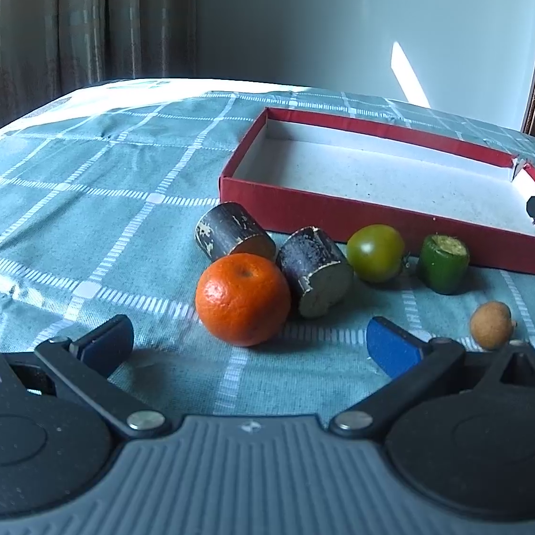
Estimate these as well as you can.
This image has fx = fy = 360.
Measured across, the orange comes to 0.042m.
Of the pair the orange and the checked teal cloth, the one farther out is the checked teal cloth.
Relative to the camera, the green tomato near (375, 248) sits at a depth of 0.187m.
